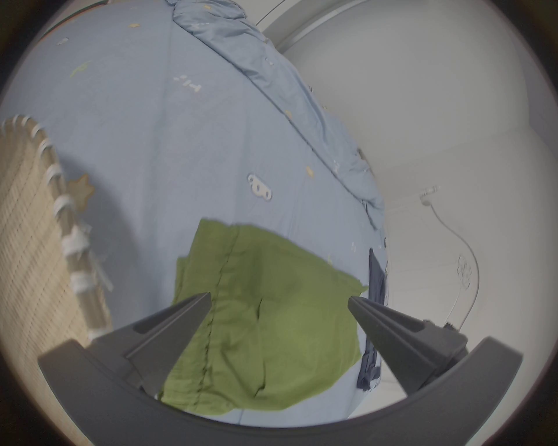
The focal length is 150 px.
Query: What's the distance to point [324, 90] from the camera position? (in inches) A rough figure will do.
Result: 39 in, roughly.
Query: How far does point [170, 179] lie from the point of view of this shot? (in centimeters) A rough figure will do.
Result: Estimated at 14 cm.
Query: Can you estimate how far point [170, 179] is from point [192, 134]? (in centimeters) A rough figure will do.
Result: I'd say 8 cm.
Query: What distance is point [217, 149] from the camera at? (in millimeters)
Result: It's about 193 mm away.
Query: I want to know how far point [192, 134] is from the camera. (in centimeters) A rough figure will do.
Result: 17 cm from the camera.
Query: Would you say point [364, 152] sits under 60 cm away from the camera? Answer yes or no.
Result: No.
